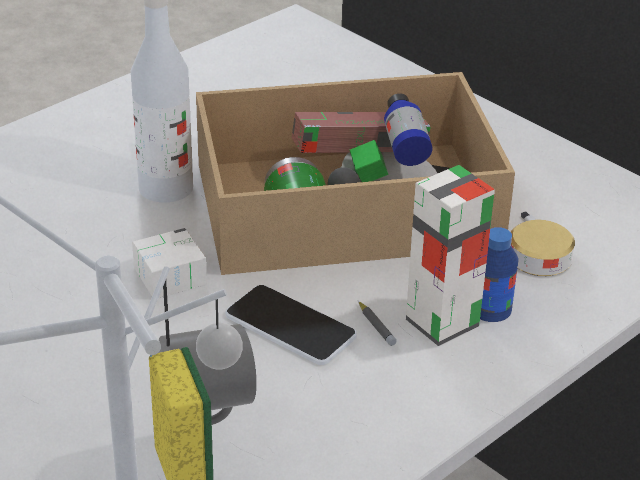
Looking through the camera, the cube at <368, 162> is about 6.1 feet away.
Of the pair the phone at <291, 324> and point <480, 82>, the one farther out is point <480, 82>.
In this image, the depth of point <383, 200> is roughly 5.8 feet.
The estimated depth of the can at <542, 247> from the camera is 5.9 feet.
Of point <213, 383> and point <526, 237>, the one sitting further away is point <526, 237>.
